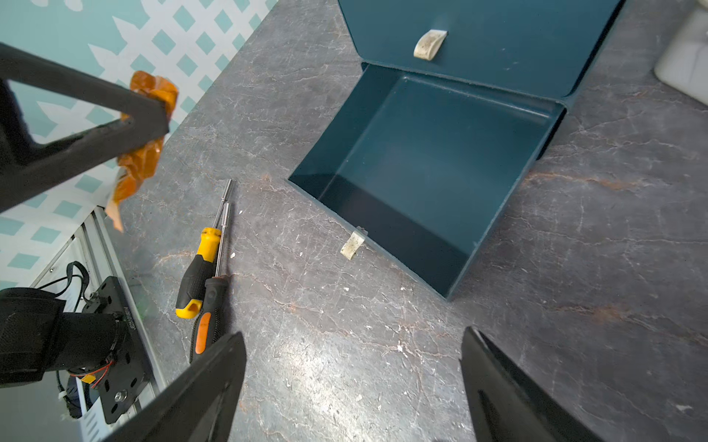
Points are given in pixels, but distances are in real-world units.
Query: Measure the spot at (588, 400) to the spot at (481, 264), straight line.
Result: ~10.4 cm
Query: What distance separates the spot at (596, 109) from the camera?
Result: Approximately 23.3 cm.
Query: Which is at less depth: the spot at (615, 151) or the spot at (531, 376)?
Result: The spot at (531, 376), it seems.
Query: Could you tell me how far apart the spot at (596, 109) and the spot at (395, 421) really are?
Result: That's roughly 32.0 cm.
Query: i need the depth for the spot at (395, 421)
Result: The depth is 20.5 cm.
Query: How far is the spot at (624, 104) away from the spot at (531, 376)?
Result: Roughly 24.0 cm in a straight line.
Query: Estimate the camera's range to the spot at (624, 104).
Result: It's 22.5 cm away.
